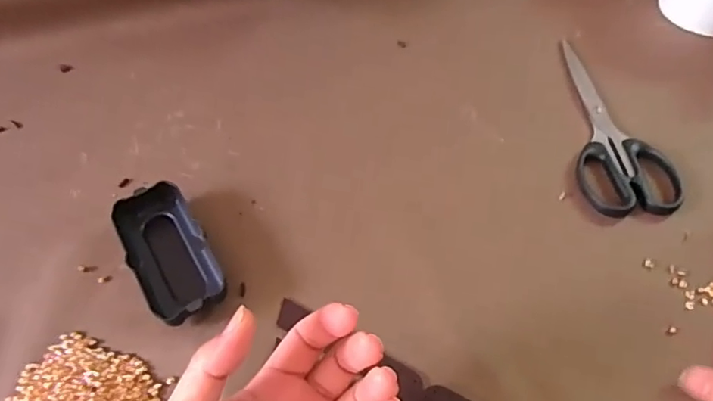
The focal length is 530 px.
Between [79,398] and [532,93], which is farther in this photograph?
[532,93]

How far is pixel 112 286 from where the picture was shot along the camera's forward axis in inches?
15.07

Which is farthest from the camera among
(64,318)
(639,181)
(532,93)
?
(532,93)

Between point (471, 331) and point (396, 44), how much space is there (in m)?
0.292

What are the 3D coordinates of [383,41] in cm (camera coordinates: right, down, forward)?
(2.6, -15.4, 51.6)

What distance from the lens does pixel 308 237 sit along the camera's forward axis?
0.400 meters

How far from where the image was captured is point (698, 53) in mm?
514

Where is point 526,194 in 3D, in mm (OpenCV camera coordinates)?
(133, -5, 416)

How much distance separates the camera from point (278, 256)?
390 millimetres

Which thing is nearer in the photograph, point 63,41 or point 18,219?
point 18,219

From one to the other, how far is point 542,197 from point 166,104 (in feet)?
1.085

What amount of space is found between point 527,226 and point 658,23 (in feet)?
0.993

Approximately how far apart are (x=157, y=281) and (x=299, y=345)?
0.146m

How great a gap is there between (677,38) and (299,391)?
50.1cm

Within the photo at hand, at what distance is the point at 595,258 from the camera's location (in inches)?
14.98

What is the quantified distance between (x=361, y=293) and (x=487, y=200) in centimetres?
12.6

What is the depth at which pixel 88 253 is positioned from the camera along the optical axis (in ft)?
1.305

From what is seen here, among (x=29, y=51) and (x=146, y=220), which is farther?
(x=29, y=51)

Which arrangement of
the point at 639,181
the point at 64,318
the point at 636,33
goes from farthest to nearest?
the point at 636,33, the point at 639,181, the point at 64,318

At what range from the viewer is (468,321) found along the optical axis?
1.185 feet

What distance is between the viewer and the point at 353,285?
37.5 centimetres

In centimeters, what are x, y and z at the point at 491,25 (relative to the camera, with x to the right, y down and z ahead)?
(13.2, -17.1, 52.0)

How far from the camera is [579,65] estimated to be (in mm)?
496
